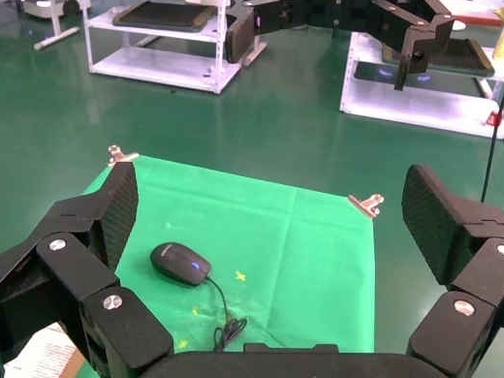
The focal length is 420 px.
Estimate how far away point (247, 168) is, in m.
2.137
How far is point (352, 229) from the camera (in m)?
0.821
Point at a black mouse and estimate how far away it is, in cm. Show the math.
Position in the image: (178, 262)
Edge pixels: (153, 249), (206, 276)
Size in the image = √((206 - 153)² + (276 - 249)²) = 59 px
Real size ≈ 10.0 cm
Distance = focal length · real size / size in the image = 420 · 10.0 / 59 = 71.2 cm
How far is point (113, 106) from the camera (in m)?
2.594
